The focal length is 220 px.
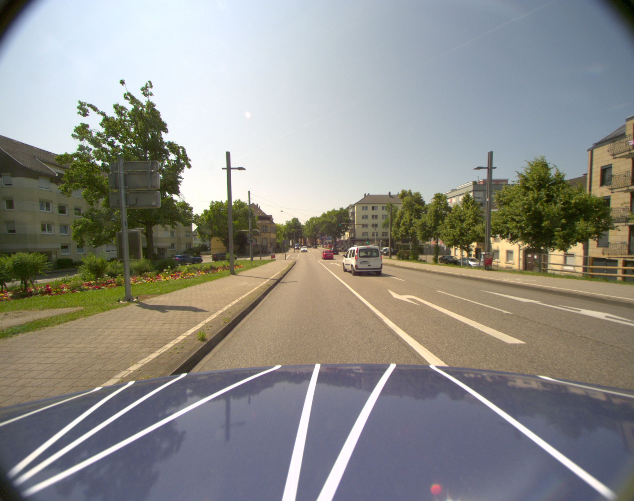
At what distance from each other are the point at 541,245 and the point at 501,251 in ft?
69.5

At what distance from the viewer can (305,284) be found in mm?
11271

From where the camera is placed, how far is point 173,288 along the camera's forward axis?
9.45 meters

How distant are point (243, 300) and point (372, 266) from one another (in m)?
7.30

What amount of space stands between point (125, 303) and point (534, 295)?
1355 cm

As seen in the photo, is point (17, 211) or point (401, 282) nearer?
point (401, 282)

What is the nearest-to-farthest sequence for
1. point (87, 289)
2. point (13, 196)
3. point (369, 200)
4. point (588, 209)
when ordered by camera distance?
point (87, 289) → point (588, 209) → point (13, 196) → point (369, 200)

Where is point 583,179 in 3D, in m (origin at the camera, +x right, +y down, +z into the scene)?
(30.27, -8.38, 25.41)

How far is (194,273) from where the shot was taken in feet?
46.3

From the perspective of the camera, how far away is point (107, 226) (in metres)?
20.2

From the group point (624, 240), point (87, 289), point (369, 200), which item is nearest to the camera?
point (87, 289)

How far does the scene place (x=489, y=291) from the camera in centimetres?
860

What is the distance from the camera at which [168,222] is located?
21.6 meters

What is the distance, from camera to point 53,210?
28254 mm

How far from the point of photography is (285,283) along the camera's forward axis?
473 inches

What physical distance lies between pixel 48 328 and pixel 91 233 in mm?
21973

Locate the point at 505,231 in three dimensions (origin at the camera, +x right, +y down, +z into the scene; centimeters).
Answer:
(1305, -148, 1554)

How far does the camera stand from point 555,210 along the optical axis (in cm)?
1248

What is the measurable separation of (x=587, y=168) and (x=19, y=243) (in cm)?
6052

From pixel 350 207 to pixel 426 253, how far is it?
29547 millimetres

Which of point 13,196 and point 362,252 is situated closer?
point 362,252

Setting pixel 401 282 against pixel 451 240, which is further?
pixel 451 240

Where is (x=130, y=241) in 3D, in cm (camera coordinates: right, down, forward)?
(-1249, -74, 1477)
